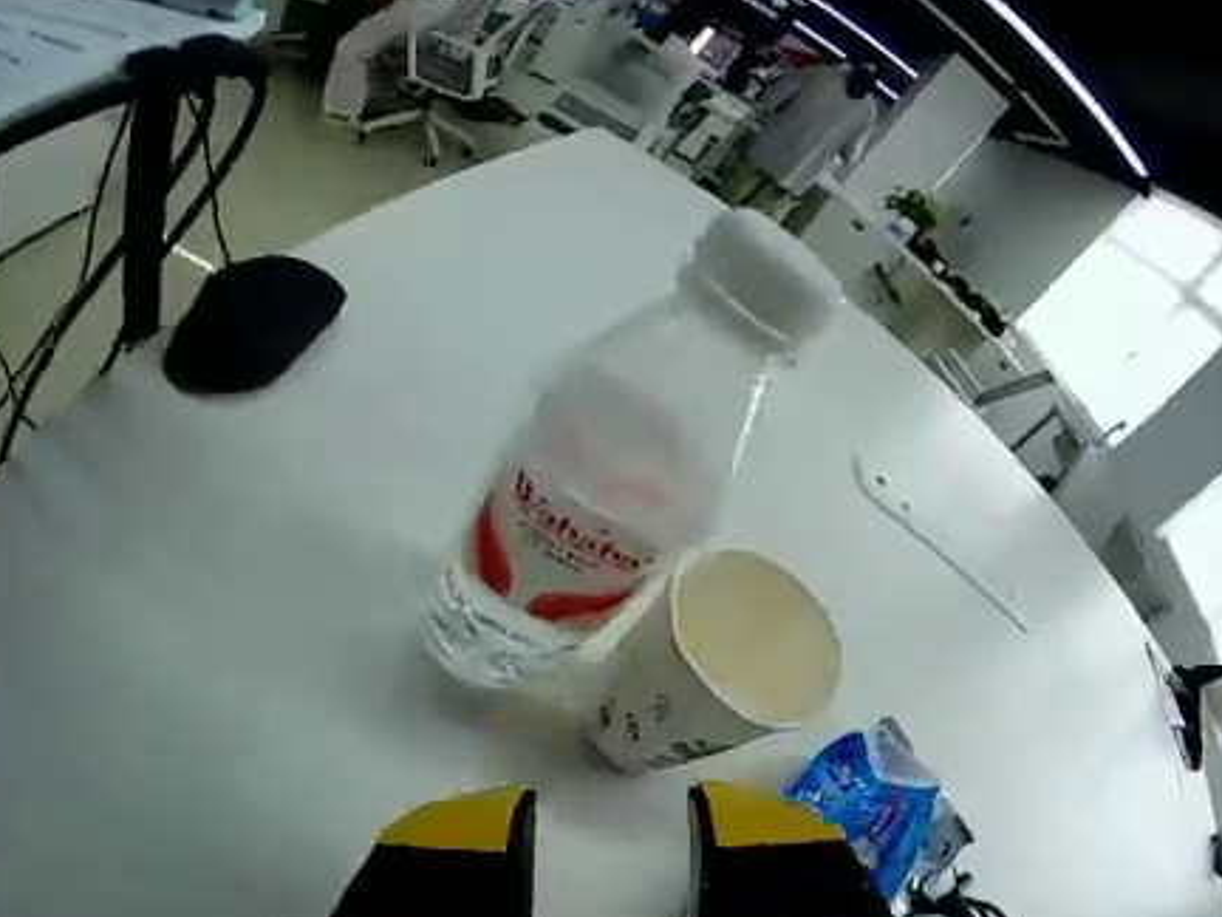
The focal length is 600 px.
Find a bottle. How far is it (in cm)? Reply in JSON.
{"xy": [612, 479], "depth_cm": 13.0}
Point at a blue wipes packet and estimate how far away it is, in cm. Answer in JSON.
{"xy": [869, 785], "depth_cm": 25.1}
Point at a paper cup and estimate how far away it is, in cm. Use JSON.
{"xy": [731, 658], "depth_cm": 20.8}
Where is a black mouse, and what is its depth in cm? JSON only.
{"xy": [261, 309], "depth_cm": 22.8}
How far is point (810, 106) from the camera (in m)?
2.019
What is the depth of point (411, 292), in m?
0.330
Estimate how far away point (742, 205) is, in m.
2.508
